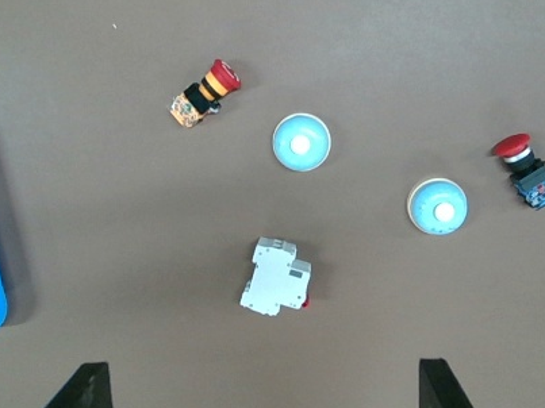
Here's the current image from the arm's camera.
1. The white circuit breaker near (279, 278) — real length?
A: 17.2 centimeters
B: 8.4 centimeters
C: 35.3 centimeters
B
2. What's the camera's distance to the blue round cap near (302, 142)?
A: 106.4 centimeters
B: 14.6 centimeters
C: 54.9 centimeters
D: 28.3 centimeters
C
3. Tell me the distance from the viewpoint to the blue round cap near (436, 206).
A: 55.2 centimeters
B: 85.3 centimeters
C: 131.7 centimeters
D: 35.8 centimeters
A
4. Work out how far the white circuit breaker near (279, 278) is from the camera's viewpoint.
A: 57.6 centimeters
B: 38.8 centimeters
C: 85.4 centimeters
A
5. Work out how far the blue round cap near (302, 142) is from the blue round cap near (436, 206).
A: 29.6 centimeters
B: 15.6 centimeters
B
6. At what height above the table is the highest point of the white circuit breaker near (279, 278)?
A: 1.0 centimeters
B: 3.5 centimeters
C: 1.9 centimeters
B
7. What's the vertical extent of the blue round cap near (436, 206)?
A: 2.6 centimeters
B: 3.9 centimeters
B
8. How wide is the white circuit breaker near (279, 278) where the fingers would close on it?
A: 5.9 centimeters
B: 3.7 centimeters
A
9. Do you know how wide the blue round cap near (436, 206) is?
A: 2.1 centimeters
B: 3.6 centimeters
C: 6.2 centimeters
C
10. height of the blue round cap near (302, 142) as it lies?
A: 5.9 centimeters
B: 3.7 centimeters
B
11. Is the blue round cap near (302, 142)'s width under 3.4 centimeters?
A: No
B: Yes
A
